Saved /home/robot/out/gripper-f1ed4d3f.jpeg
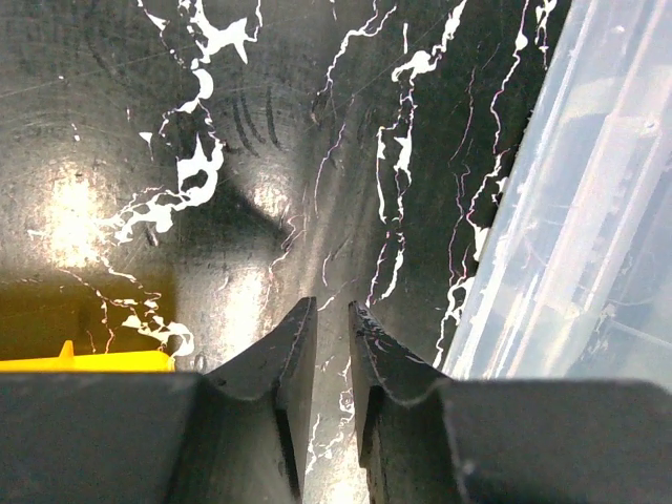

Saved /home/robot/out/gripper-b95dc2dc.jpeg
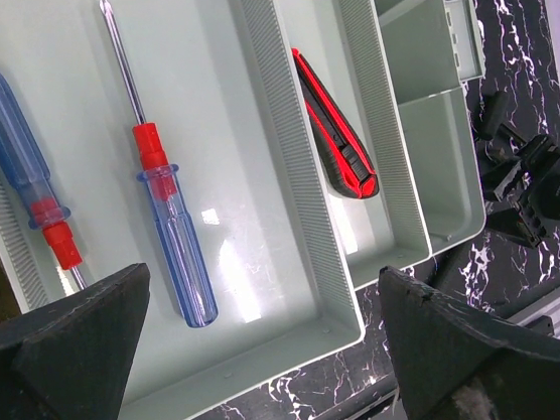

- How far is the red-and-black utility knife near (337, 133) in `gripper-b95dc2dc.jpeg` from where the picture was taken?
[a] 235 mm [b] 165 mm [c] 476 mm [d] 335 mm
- d
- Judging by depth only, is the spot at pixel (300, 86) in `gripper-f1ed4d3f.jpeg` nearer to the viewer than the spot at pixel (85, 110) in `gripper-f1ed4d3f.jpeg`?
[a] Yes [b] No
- b
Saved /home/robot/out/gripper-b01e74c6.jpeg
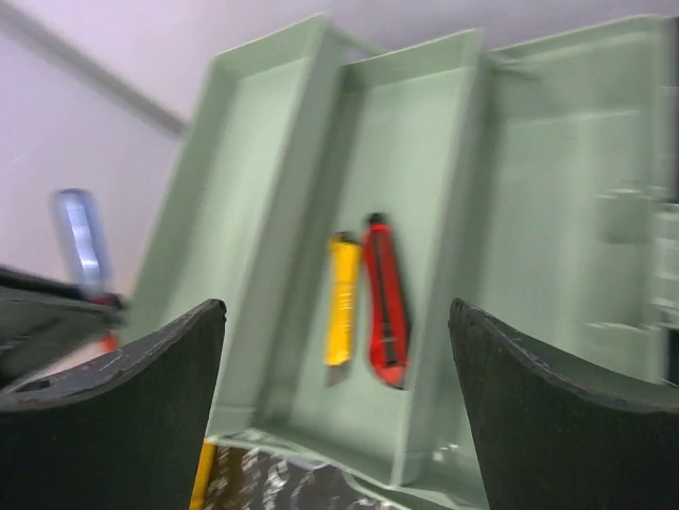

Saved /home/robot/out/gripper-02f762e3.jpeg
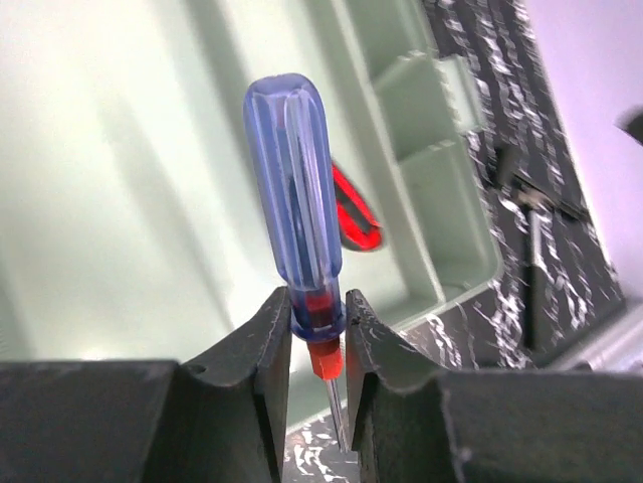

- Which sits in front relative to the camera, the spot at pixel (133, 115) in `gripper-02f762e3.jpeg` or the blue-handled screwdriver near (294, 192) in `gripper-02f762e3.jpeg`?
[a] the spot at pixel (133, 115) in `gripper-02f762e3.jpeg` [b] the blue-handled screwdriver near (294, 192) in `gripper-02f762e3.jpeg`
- b
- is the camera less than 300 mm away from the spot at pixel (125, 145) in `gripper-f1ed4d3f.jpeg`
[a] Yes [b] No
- a
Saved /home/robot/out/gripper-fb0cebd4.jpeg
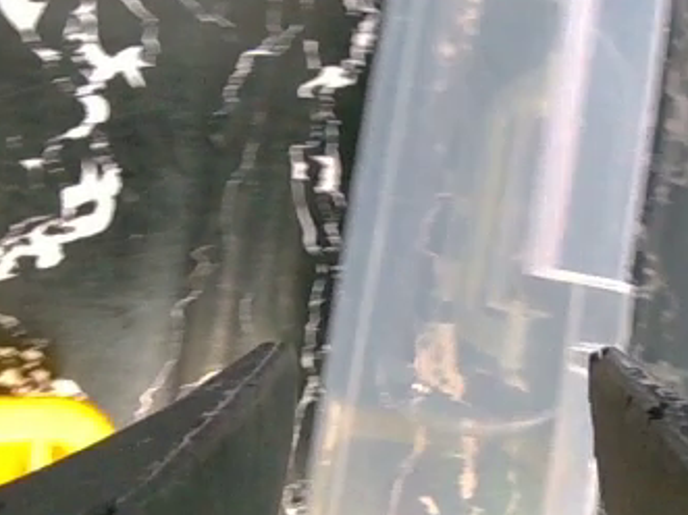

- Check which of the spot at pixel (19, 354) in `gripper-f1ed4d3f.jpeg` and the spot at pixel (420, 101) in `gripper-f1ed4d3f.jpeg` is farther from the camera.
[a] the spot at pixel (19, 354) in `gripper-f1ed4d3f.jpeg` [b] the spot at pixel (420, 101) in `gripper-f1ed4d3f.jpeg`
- b
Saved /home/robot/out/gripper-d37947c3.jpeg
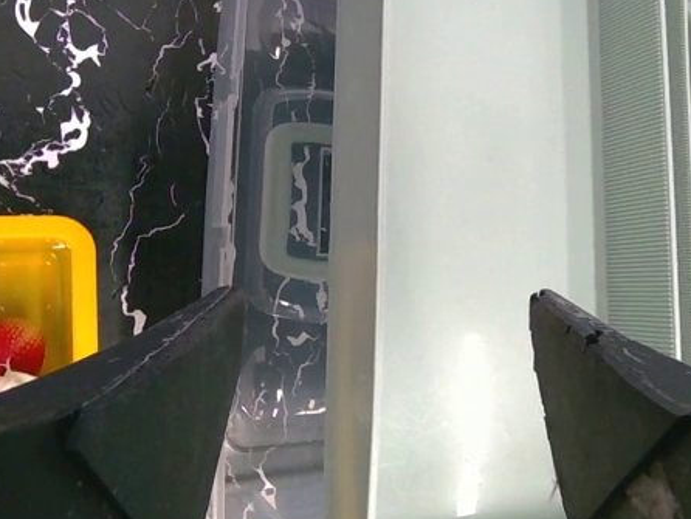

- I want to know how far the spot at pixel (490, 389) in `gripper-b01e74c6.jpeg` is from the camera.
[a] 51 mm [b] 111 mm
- b
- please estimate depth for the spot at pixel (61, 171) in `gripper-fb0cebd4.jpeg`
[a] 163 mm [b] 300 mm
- b
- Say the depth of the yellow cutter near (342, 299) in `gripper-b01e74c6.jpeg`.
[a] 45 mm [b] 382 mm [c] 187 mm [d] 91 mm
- b
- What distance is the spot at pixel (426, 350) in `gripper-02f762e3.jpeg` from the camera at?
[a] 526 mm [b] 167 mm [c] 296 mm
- a
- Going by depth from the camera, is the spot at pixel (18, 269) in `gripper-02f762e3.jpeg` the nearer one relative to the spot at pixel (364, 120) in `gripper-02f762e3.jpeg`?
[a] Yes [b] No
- a
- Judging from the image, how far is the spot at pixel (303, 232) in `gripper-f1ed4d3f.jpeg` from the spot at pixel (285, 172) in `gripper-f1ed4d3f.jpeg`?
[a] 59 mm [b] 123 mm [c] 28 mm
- c
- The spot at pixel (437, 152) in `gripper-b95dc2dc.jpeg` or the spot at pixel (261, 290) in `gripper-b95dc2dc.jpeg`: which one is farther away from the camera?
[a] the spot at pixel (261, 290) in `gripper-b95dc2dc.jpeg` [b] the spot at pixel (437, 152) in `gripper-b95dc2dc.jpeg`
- b
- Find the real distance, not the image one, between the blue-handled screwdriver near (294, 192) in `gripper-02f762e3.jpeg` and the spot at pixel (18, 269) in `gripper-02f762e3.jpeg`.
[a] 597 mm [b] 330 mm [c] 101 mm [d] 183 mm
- d
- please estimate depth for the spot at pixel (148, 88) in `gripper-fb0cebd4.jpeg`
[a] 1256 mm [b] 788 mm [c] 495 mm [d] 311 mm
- d
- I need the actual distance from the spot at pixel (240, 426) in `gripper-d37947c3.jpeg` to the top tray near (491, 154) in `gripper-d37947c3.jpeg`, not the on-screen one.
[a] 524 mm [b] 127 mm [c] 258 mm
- c
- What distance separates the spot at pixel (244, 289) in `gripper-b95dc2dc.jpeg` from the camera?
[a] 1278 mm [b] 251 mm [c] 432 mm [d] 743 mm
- b
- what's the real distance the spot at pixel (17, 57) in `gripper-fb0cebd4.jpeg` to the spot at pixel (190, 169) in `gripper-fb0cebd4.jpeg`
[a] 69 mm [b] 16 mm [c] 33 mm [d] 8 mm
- a
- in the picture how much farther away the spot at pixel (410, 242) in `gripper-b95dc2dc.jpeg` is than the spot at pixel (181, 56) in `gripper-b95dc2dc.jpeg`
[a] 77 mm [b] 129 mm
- b
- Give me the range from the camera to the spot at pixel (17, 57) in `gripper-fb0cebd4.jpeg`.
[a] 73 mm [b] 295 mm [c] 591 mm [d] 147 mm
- b
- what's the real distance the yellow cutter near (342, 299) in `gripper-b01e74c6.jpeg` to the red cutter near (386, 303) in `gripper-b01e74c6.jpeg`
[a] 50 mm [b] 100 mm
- a
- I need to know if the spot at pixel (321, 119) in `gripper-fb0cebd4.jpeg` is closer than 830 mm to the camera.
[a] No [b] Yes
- b
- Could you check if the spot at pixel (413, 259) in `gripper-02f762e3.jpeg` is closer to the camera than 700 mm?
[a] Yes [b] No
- a
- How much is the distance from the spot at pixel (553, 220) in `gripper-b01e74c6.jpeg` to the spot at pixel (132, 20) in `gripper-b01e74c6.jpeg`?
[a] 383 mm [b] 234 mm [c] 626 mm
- c
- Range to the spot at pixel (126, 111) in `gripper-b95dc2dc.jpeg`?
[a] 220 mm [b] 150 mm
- a
